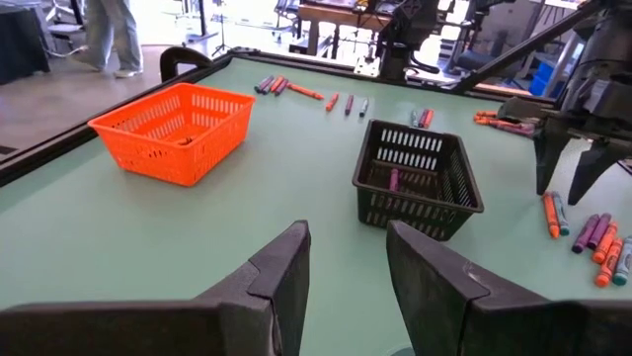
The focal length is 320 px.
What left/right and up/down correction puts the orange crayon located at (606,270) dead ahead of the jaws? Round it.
right: 0.28 m, down: 0.14 m
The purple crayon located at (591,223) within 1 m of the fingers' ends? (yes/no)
yes
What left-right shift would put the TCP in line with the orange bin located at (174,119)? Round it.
left: 0.21 m
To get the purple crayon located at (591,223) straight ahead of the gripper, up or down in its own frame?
down
